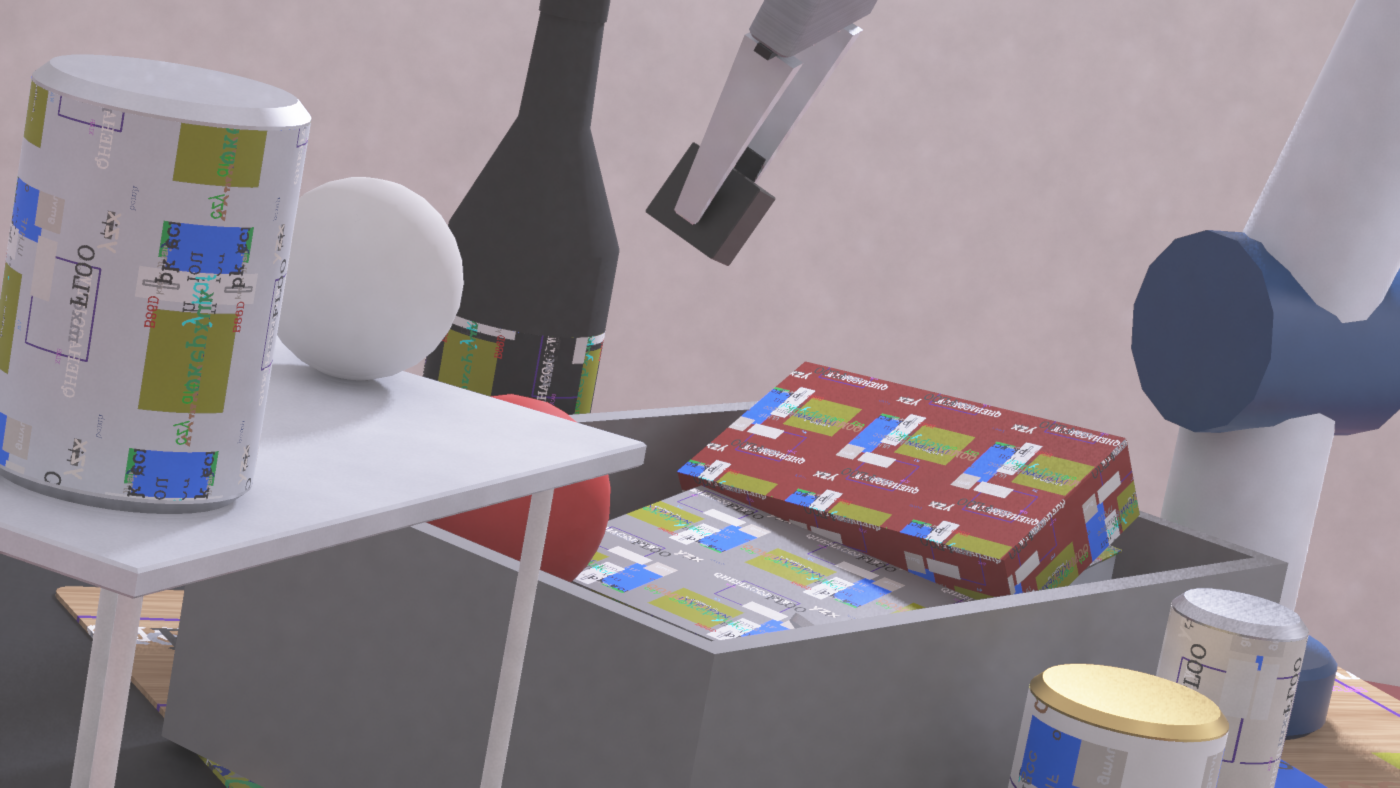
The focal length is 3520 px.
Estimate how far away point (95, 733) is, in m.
1.19
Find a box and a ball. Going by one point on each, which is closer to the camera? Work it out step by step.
Box: at (926, 480), depth ≈ 146.1 cm
Ball: at (368, 279), depth ≈ 108.9 cm
Depths: 108.9 < 146.1
Closer to the camera: ball
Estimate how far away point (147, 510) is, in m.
0.93
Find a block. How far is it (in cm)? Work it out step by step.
Pixel: (720, 215)
Edges: (685, 240), (734, 169)
Size in the image = √((734 - 685)² + (240 - 169)²) = 86 px
Real size ≈ 5.0 cm
Depth = focal length · real size / size in the image = 3520 · 5.0 / 86 = 204.7 cm
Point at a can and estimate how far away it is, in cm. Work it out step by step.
Pixel: (145, 281)
Edges: (112, 509), (176, 64)
Size in the image = √((176 - 112)² + (509 - 64)²) = 450 px
Real size ≈ 12.3 cm
Depth = focal length · real size / size in the image = 3520 · 12.3 / 450 = 96.2 cm
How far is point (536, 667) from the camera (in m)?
1.25
